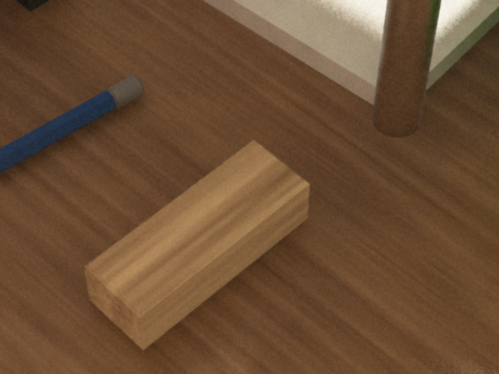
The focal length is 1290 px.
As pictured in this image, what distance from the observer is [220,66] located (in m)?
0.50

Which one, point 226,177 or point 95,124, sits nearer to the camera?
point 226,177

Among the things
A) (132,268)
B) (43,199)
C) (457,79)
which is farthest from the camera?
(457,79)

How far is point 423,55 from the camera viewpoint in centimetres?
44.7

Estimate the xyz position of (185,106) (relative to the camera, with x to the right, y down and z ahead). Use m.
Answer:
(-0.024, -0.031, 0.488)

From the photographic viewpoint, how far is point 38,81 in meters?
0.49

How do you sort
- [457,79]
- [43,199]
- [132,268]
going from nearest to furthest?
[132,268] → [43,199] → [457,79]

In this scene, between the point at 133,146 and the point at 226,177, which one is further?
the point at 133,146

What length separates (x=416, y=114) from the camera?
1.550 ft

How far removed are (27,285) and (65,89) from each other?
0.09 meters

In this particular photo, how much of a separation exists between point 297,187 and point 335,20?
0.09m

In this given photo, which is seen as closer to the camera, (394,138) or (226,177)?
(226,177)

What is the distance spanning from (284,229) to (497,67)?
0.12 meters

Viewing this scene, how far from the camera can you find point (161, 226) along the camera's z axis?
0.43 metres

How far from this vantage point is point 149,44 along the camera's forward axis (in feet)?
1.67

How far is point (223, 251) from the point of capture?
422 millimetres

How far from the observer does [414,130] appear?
480 mm

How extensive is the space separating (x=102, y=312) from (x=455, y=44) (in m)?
0.17

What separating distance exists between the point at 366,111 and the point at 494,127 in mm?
48

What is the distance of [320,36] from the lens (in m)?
0.50

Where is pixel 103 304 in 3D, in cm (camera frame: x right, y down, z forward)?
(-4.8, 3.9, 42.5)

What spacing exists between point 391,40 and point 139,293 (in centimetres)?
12.4

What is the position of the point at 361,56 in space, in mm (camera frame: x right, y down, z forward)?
(43, -50, 491)
